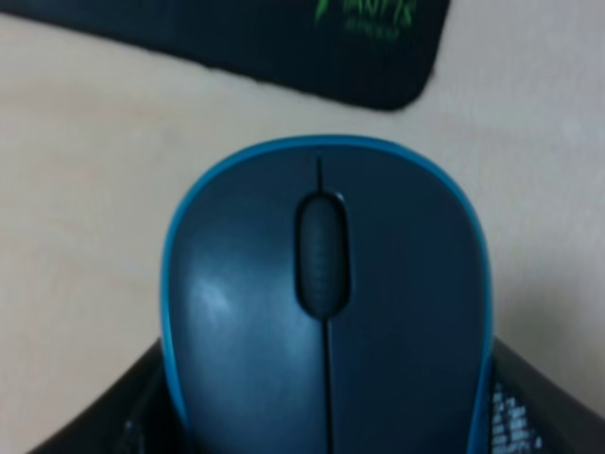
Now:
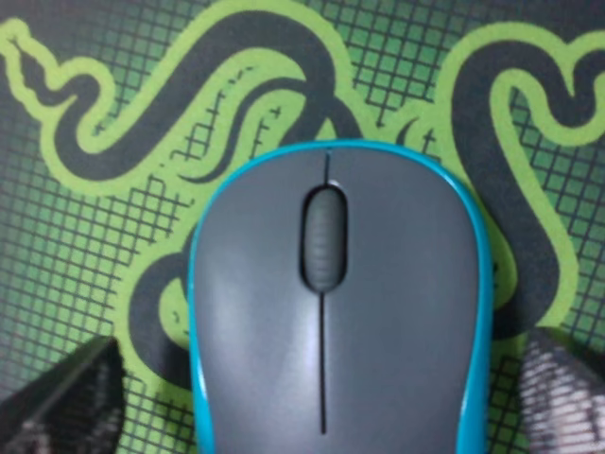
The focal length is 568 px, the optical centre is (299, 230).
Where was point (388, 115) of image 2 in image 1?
out of view
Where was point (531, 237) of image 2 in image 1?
out of view
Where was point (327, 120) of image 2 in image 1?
out of view
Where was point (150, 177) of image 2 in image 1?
out of view
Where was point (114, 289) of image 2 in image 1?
out of view
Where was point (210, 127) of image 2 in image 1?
out of view
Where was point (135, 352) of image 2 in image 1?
out of view
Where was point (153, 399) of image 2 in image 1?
out of view
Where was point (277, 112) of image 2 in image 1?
out of view
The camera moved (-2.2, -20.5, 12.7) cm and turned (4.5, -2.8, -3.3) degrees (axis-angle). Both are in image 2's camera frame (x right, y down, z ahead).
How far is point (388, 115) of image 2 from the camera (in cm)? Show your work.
Match in image 1: out of view, so can't triangulate
Depth by eye ≈ 12.5 cm
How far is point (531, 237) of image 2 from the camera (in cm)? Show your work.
Match in image 1: out of view, so can't triangulate
Depth by eye ≈ 12.2 cm
